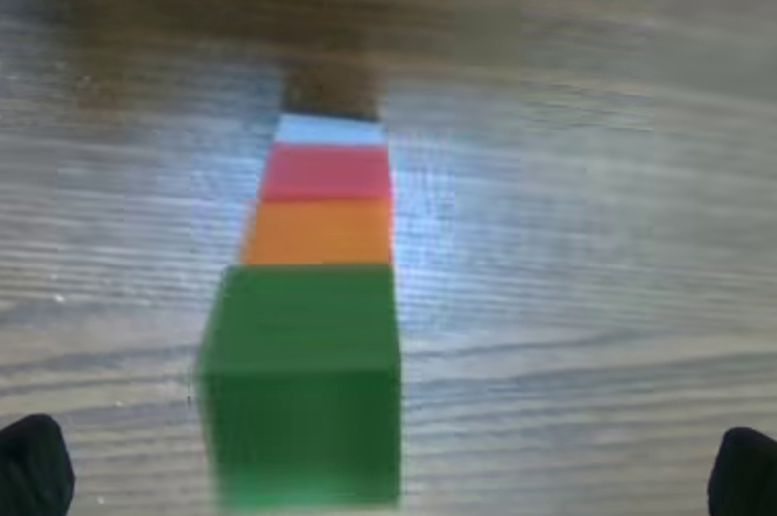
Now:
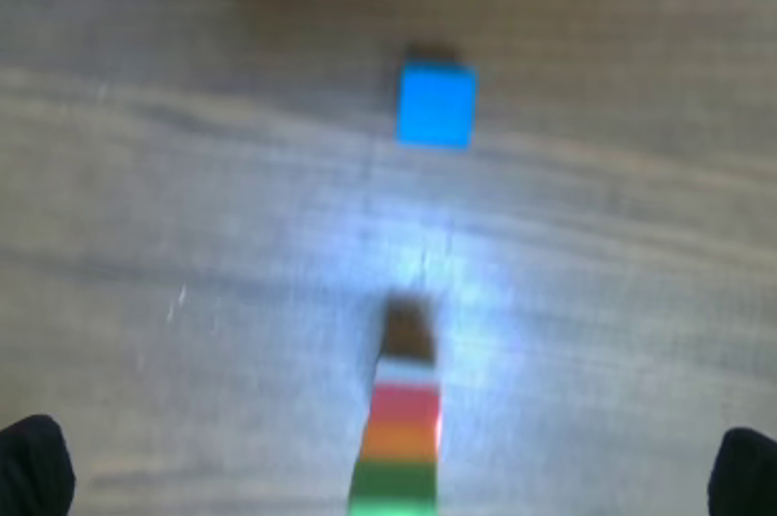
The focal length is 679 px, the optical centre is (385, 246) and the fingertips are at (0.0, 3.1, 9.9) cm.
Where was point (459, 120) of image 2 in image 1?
out of view
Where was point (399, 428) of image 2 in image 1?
[320, 206]
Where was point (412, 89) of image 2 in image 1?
out of view
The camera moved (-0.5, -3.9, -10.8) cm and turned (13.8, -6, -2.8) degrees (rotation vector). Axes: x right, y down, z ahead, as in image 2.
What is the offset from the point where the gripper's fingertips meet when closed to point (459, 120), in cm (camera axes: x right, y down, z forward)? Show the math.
In image 1: out of view, so can't triangulate
Estimated depth ≈ 24.3 cm
Right of the camera = (x - centre x) · depth / focal length = (459 - 385) · 24.3 / 679 = 2.6 cm
Down from the camera = (y - centre y) · depth / focal length = (120 - 246) · 24.3 / 679 = -4.5 cm
Offset = (right, down, depth) - fingertips = (2.6, -4.5, 24.3) - (0.0, 3.1, 9.9) = (2.6, -7.6, 14.4) cm
If I closed now, would that point be between the fingertips? no
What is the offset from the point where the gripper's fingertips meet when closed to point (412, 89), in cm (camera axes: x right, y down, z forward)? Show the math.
In image 1: out of view, so can't triangulate
Estimated depth ≈ 24.2 cm
Right of the camera = (x - centre x) · depth / focal length = (412 - 385) · 24.2 / 679 = 1.0 cm
Down from the camera = (y - centre y) · depth / focal length = (89 - 246) · 24.2 / 679 = -5.6 cm
Offset = (right, down, depth) - fingertips = (1.0, -5.6, 24.2) - (0.0, 3.1, 9.9) = (1.0, -8.7, 14.3) cm
If I closed now, would that point be between the fingertips? no
